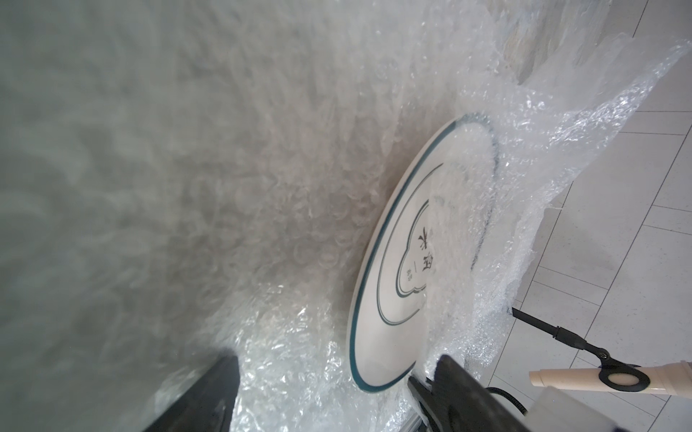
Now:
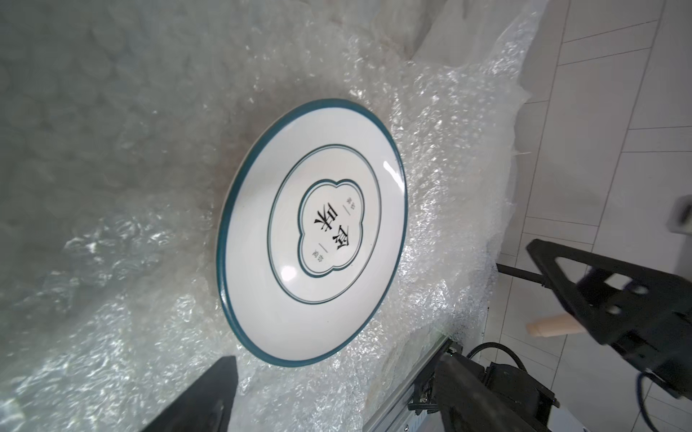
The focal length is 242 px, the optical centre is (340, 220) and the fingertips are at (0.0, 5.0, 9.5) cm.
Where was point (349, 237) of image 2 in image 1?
[433, 260]
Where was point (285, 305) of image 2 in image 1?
[374, 323]
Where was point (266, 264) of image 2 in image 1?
[376, 275]
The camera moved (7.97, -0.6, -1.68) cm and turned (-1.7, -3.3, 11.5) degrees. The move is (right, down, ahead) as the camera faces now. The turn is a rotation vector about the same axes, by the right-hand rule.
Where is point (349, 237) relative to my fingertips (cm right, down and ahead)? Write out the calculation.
In image 1: (433, 260)
Lens distortion: small
Without the rotation = (433, 260) rotated by (1.7, 3.3, -11.5) degrees = (455, 232)
Shift in x = 455 - 349 = 106 px
Pixels from centre = 455 - 340 = 115 px
Depth = (focal length * move right - pixels from centre * move ahead) / shift = (242 * 7.97 - 115 * (-1.68)) / 106 = (1928.74 - (-193.2)) / 106 = 2121.94 / 106 = 20.0 cm
Right of the camera = (x - centre x) * depth / focal length = (349 - 340) * 20.0 / 242 = 0.7 cm
Down from the camera = (y - centre y) * depth / focal length = (237 - 220) * 20.0 / 242 = 1.4 cm
Offset = (right, down, depth) - fingertips = (0.7, 1.4, 20.0) - (0.0, 5.0, 9.5) = (0.7, -3.6, 10.5) cm
If I closed now, would that point be between the fingertips? no
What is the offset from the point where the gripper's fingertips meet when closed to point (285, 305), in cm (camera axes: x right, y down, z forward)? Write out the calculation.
In image 1: (374, 323)
Lens distortion: small
Without the rotation = (374, 323) rotated by (1.7, 3.3, -11.5) degrees = (407, 306)
Shift in x = 407 - 285 = 122 px
Pixels from centre = 407 - 340 = 67 px
Depth = (focal length * move right - pixels from centre * move ahead) / shift = (242 * 7.97 - 67 * (-1.68)) / 122 = (1928.74 - (-112.56)) / 122 = 2041.3 / 122 = 16.7 cm
Right of the camera ~ -3.8 cm
Down from the camera ~ 5.5 cm
Offset = (right, down, depth) - fingertips = (-3.8, 5.5, 16.7) - (0.0, 5.0, 9.5) = (-3.8, 0.5, 7.2) cm
If I closed now, would that point be between the fingertips? no
